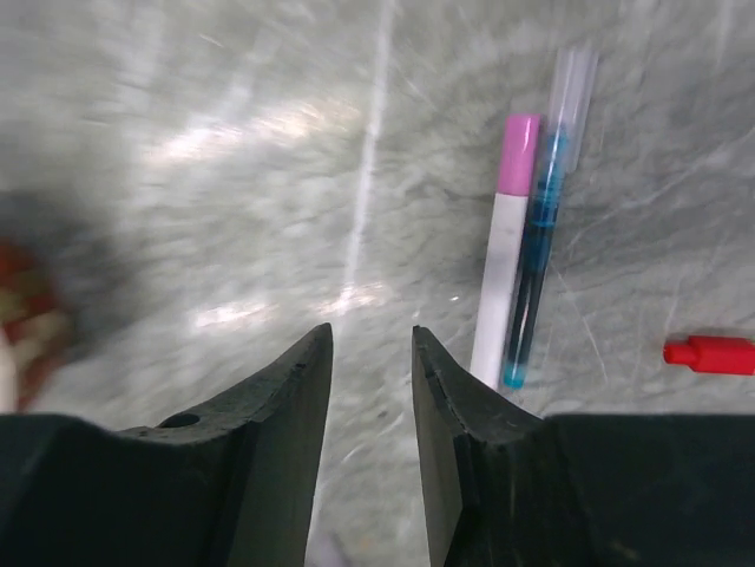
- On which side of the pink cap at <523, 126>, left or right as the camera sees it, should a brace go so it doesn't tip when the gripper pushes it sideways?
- Right
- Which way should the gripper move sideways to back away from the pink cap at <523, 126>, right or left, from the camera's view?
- Left
